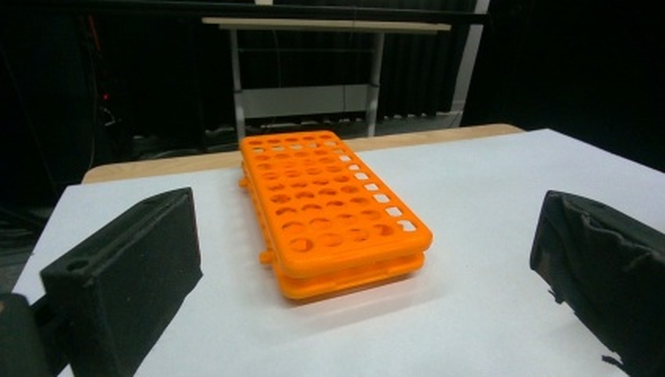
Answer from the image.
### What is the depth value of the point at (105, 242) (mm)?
61 mm

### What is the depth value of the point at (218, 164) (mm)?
504 mm

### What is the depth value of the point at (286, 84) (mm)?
2008 mm

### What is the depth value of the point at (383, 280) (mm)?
292 mm

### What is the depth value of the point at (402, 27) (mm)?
1456 mm

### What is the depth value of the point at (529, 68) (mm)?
1244 mm

